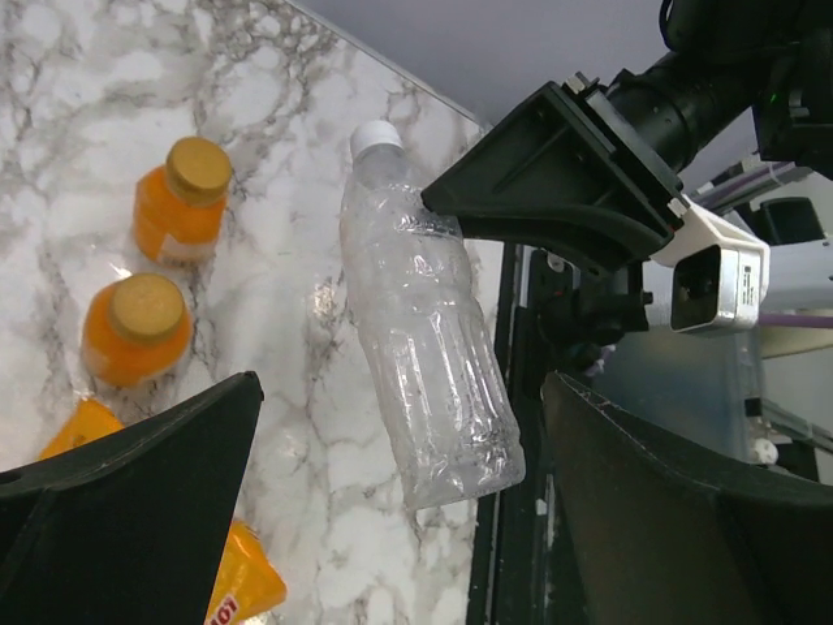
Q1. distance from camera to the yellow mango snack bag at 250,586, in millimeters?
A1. 328 mm.

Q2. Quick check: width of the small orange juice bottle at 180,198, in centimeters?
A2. 5.8 cm.

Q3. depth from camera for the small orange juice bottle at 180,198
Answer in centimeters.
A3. 33.8 cm.

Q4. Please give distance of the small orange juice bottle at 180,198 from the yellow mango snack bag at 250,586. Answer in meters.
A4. 0.259 m.

